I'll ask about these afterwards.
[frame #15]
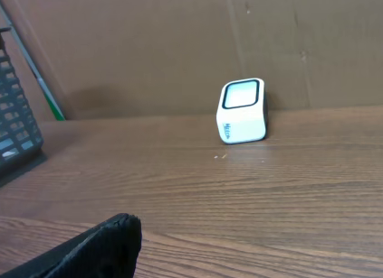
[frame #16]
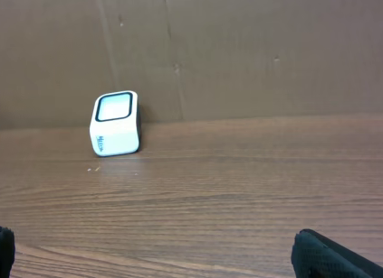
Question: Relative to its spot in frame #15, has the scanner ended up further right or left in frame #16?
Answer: left

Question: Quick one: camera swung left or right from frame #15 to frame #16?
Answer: right

